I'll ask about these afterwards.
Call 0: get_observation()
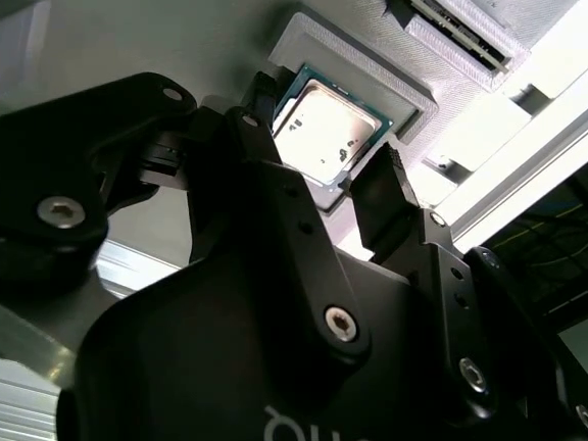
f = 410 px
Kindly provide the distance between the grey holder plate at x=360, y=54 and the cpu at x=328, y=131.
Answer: Close to 2.7 cm.
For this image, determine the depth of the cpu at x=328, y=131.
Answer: Its depth is about 14.1 cm.
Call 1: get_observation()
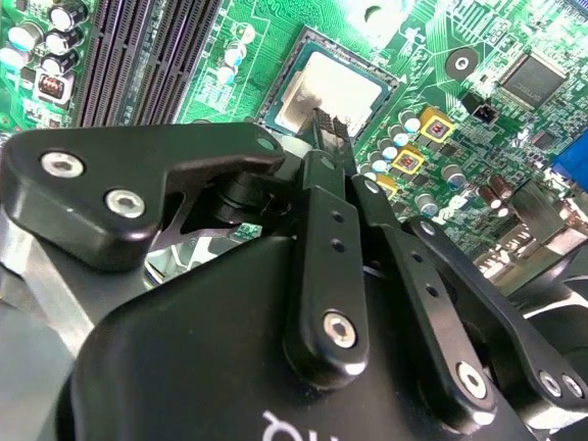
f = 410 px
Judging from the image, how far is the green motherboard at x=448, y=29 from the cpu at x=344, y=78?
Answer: I'd say 4.0 cm.
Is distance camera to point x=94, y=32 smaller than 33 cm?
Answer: Yes
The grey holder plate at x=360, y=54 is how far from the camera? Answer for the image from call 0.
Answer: Roughly 12.6 cm.
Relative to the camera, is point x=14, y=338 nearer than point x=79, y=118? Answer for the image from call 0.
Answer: Yes
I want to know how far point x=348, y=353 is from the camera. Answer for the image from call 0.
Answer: Point x=348, y=353 sits about 6.5 cm away.
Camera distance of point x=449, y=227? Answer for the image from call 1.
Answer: 20.6 cm from the camera.
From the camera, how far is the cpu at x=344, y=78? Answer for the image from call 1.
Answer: It's about 14.8 cm away.
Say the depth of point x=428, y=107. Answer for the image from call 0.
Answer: It's 13.5 cm away.
